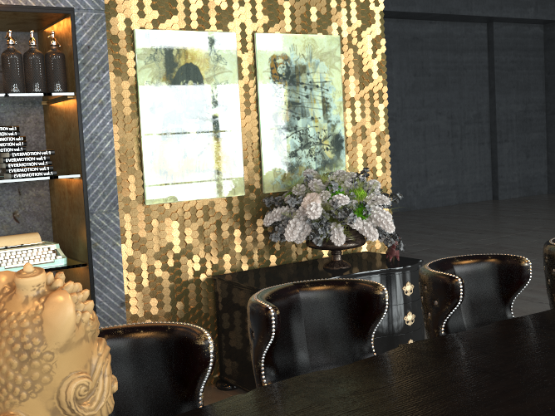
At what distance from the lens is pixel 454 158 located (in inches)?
613

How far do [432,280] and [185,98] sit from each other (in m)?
2.48

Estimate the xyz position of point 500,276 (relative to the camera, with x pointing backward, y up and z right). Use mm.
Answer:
(-2881, -262, 860)

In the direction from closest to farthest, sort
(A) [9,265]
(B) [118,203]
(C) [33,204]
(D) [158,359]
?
(D) [158,359] < (A) [9,265] < (B) [118,203] < (C) [33,204]

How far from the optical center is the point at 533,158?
658 inches

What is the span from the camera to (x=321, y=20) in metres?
5.21

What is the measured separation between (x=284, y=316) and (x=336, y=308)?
198 millimetres

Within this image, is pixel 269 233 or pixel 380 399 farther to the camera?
pixel 269 233

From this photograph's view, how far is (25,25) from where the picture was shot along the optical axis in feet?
13.7

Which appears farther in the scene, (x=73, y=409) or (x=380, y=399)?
(x=380, y=399)

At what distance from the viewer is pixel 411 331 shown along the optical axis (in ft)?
15.9

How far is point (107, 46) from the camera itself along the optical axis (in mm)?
4351

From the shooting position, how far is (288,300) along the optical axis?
247 cm

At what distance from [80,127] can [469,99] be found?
512 inches

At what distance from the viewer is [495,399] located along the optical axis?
185 cm

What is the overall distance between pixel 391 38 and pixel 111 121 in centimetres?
1121

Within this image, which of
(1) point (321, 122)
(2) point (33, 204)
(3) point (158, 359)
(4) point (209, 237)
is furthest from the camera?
(1) point (321, 122)

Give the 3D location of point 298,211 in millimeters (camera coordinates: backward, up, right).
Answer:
(-4592, -20, 131)

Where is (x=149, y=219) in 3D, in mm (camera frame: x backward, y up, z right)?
(-4560, -72, -794)

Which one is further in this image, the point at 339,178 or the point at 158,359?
the point at 339,178

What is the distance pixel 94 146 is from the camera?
13.4 ft

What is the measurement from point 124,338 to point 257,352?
465 mm

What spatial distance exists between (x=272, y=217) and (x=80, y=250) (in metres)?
1.21
